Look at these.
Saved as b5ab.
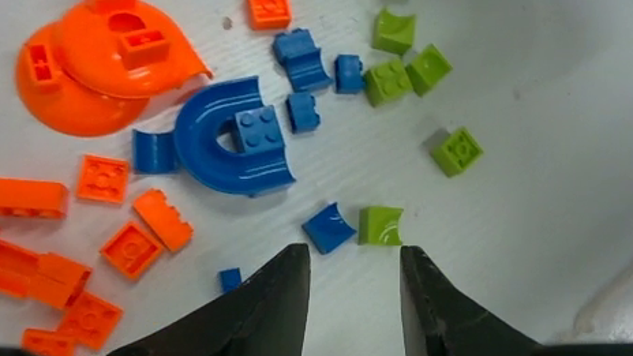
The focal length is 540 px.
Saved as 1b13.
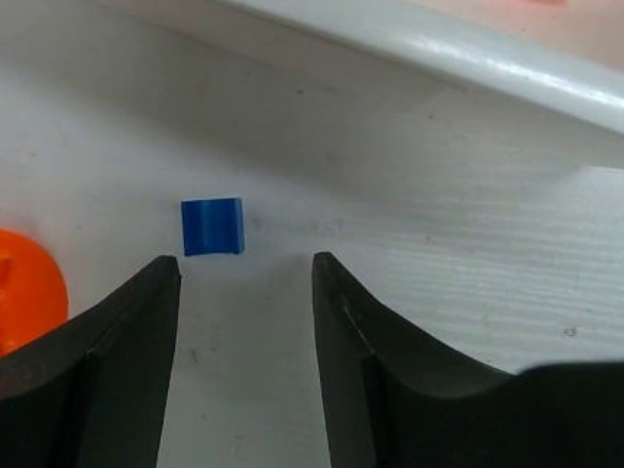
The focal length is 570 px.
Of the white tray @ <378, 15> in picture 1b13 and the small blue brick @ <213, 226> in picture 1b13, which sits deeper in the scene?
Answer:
The small blue brick
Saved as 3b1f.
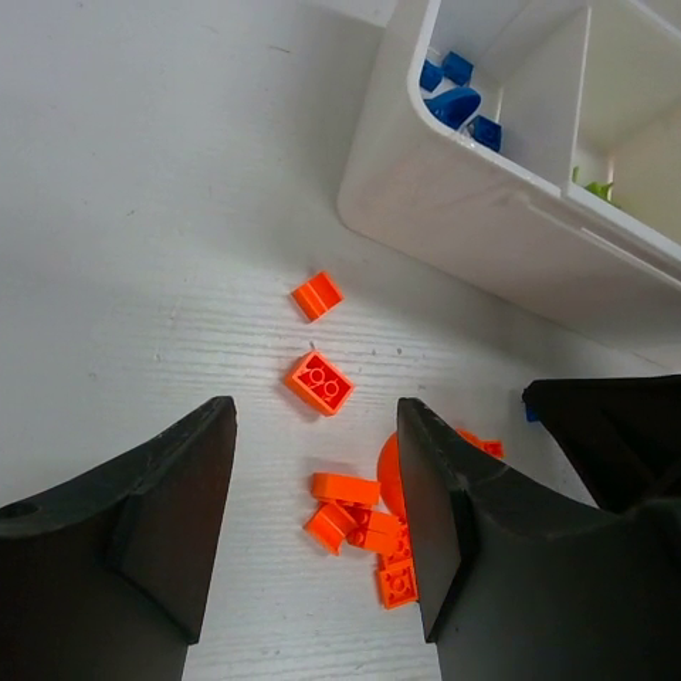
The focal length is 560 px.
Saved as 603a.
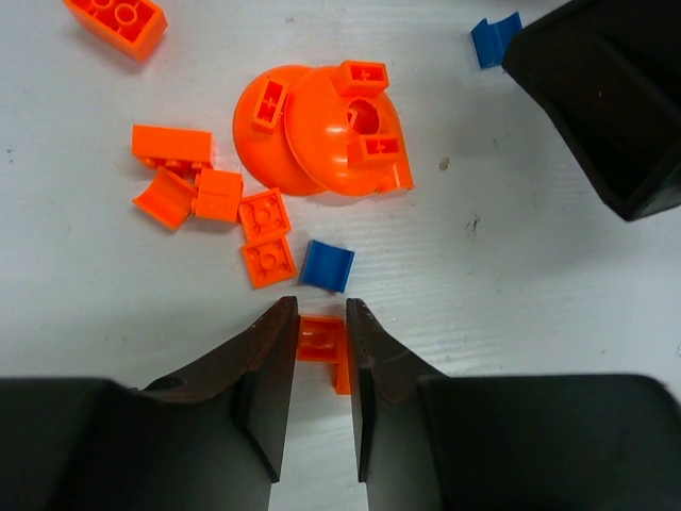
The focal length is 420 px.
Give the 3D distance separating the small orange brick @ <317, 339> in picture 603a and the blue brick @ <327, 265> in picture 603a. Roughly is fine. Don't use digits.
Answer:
Three centimetres
